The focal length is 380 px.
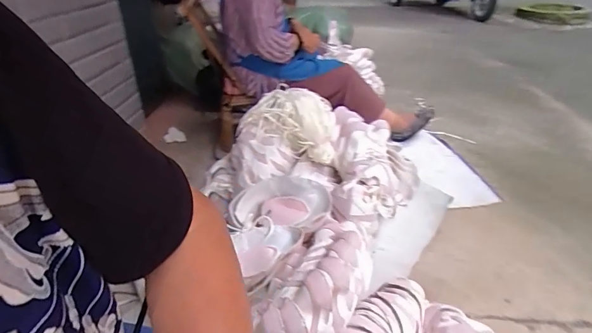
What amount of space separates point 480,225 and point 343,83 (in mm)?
768

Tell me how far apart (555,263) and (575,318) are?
0.23 m

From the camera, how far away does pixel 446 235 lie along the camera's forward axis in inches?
47.00

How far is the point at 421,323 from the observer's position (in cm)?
78.3

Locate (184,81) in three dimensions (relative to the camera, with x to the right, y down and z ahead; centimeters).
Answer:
(-58.8, -44.8, 200.4)

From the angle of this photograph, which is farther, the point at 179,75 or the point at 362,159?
the point at 179,75

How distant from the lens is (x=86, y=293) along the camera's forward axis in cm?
22.6

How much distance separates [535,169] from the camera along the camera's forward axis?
1.63 m

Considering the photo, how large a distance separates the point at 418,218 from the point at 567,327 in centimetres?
46.8

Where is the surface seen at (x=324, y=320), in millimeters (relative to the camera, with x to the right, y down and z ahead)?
(45, 246, 611)

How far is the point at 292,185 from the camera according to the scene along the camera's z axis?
33.70 inches

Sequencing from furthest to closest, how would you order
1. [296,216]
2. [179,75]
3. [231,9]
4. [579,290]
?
1. [179,75]
2. [231,9]
3. [579,290]
4. [296,216]

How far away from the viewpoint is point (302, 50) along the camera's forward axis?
1497 mm

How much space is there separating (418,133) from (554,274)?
81.8cm

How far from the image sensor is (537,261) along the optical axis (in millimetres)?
1126

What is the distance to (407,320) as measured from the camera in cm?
77.2

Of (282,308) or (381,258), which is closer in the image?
(282,308)

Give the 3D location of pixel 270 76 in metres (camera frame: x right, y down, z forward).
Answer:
(-0.103, -0.360, 1.531)

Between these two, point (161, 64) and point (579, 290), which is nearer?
point (579, 290)

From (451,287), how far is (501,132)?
1085 mm

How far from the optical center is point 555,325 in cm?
92.9

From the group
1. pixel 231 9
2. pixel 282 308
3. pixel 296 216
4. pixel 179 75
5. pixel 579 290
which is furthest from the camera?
pixel 179 75

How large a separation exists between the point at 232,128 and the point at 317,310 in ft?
3.52
